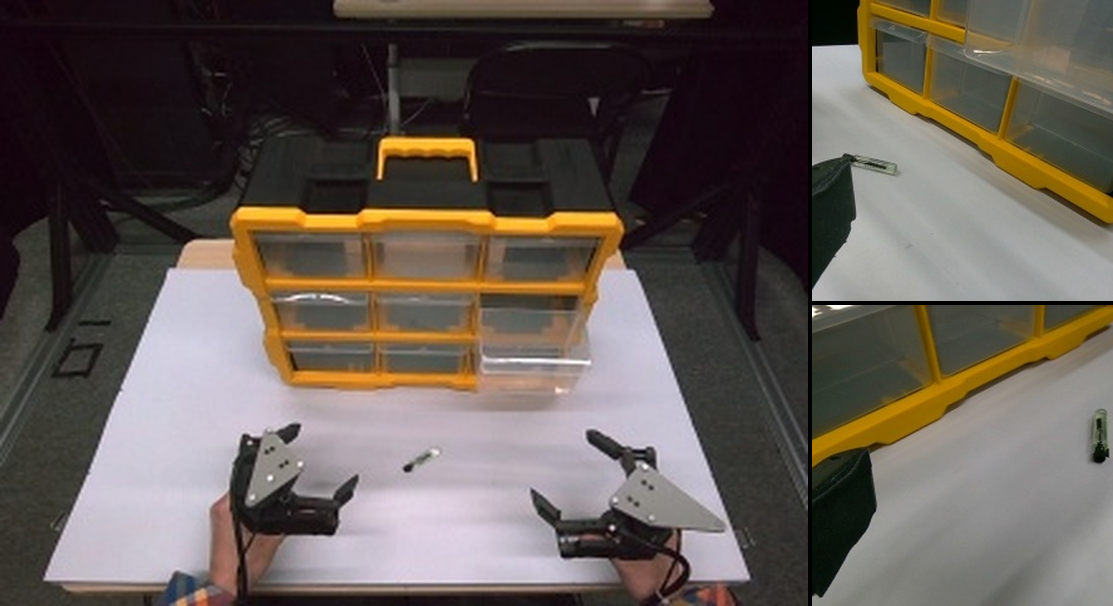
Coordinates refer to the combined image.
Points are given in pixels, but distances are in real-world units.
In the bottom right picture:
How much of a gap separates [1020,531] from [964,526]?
3.3 cm

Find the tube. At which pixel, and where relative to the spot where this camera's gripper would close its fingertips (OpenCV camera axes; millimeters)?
(1101, 434), offset (79, -17, 78)

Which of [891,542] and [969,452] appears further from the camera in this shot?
[969,452]

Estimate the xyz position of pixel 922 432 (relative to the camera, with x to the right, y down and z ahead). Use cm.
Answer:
(-3.2, -1.9, 22.7)

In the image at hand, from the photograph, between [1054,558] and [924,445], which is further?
[924,445]

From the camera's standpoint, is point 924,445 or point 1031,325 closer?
point 924,445

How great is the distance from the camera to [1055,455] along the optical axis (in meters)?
0.190

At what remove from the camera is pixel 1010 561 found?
0.464ft

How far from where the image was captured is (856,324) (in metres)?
0.174

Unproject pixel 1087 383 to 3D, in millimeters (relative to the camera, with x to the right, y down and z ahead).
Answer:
(119, -69, 248)

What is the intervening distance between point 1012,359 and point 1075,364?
7.4cm

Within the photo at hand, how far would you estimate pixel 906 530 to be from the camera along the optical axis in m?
0.165

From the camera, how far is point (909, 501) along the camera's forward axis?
0.589 feet

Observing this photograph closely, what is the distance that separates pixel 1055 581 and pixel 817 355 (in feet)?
0.609

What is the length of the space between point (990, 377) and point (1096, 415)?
3.92 inches

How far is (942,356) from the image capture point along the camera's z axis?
22.1 cm

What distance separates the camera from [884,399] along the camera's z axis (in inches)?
8.36

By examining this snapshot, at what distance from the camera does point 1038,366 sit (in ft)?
0.920
